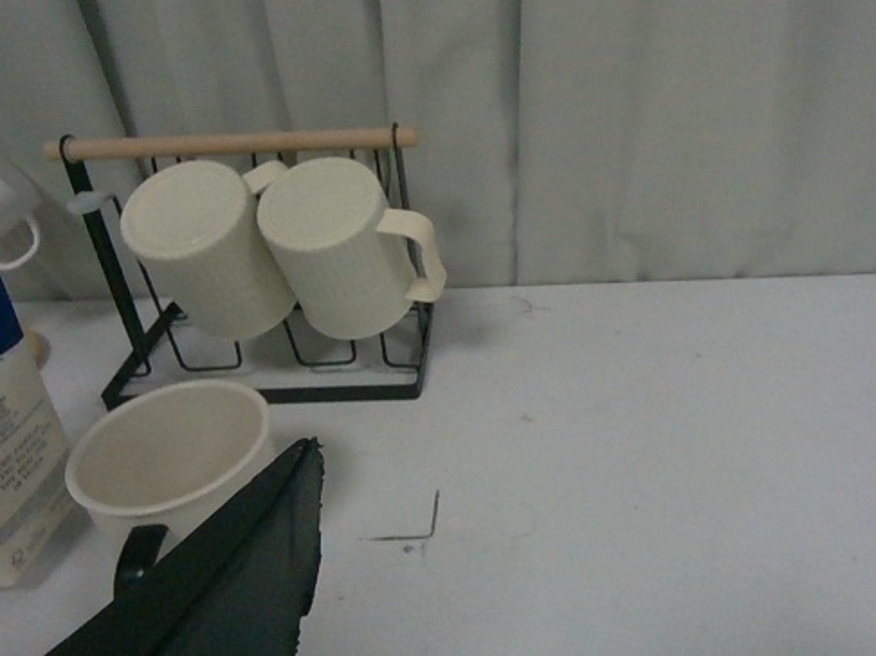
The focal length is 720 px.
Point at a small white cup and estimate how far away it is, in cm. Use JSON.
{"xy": [163, 462], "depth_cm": 39.4}
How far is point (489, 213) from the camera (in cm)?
57.4
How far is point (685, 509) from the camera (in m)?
0.414
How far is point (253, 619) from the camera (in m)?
0.079
